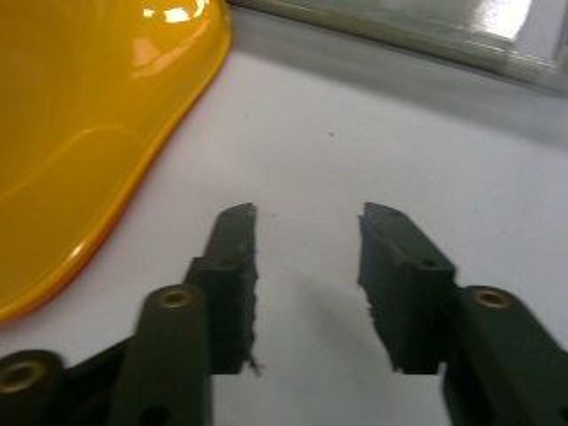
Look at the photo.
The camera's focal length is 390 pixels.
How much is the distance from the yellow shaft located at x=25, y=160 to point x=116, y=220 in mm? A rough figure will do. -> ~53 mm
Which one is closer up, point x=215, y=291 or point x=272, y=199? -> point x=215, y=291
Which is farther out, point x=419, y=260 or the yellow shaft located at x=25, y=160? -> the yellow shaft located at x=25, y=160
